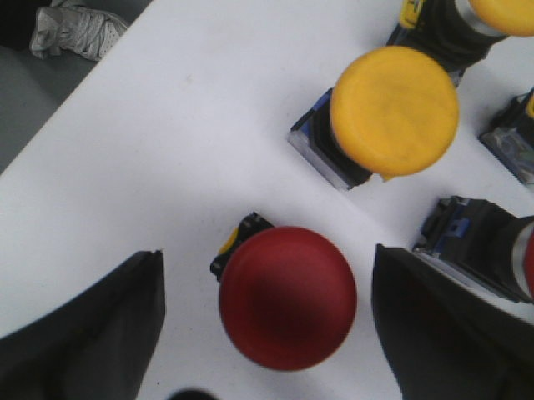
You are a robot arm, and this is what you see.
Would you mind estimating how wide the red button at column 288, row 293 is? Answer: 4 cm
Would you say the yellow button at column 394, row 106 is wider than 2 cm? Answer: Yes
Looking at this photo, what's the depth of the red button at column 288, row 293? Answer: 11 cm
